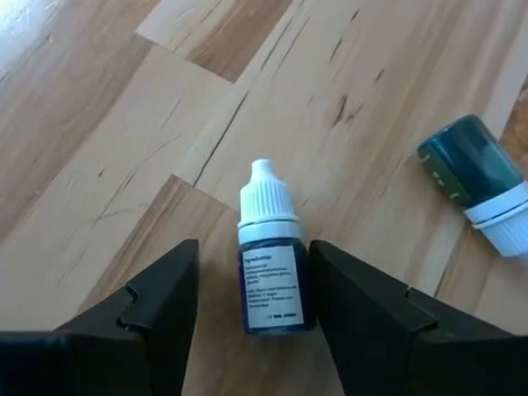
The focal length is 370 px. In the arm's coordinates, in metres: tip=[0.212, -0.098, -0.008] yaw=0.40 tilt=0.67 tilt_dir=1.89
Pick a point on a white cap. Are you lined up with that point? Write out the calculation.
White cap: at (516, 224)
Spot straight below the gripper: (260, 260)
Error right in the image ≈ 0.070 m
Error up in the image ≈ 0.008 m
Image right, in the arm's axes = (cos(yaw), sin(yaw)) = (cos(0.40), sin(0.40)) = (0.921, 0.389)
Image up, in the arm's axes = (-sin(yaw), cos(yaw)) = (-0.389, 0.921)
Move = error right · image right + error up · image up = 0.070 · (0.921, 0.389) + 0.008 · (-0.389, 0.921) = (0.061, 0.035) m
Target = tip + move = (0.212, -0.098) + (0.061, 0.035) = (0.273, -0.063) m
Distance to move = √(0.061² + 0.035²) = 0.070 m
Lined up (within 0.02 m)? 0.070 ≥ 0.02, so no
